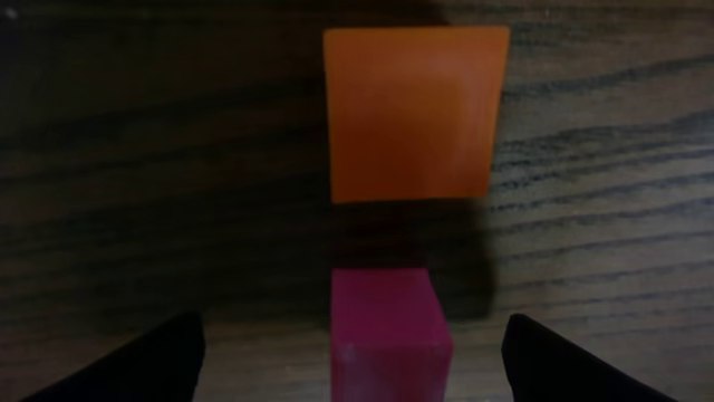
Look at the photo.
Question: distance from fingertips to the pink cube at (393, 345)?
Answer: That's about 27 mm.

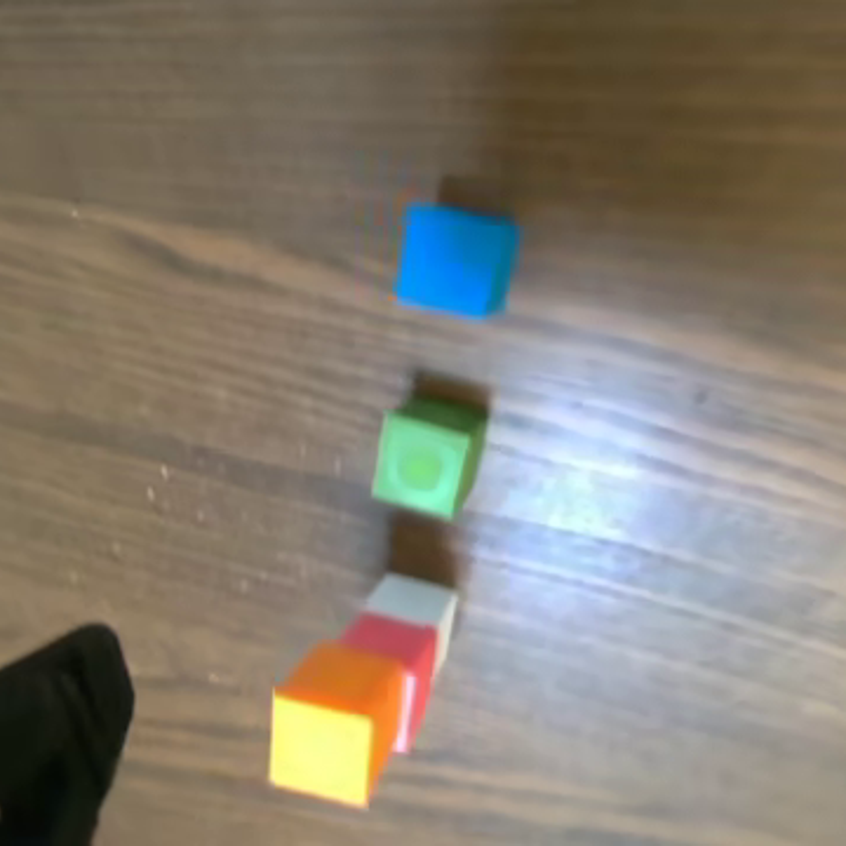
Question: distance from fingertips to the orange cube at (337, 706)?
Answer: That's about 105 mm.

